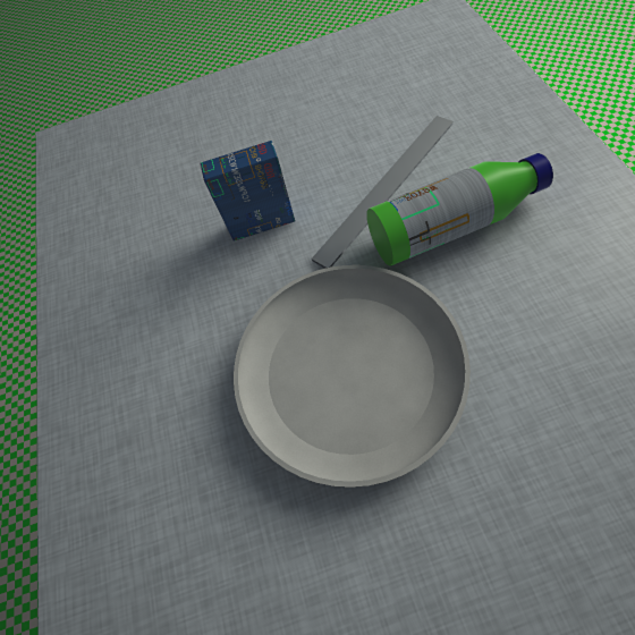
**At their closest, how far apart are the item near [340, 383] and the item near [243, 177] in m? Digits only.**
0.072

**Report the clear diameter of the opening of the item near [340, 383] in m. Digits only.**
0.162

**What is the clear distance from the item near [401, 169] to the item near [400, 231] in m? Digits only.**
0.013

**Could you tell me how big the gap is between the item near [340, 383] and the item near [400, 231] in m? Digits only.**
0.007

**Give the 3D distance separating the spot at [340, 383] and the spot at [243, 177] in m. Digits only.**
0.178

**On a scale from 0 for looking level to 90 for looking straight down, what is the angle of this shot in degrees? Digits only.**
61

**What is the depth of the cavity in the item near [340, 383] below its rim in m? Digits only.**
0.015

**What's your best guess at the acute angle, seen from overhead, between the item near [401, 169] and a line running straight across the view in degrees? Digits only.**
52

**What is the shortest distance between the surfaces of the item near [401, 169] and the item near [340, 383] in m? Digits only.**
0.017

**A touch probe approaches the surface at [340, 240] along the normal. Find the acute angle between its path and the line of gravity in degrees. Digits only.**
1

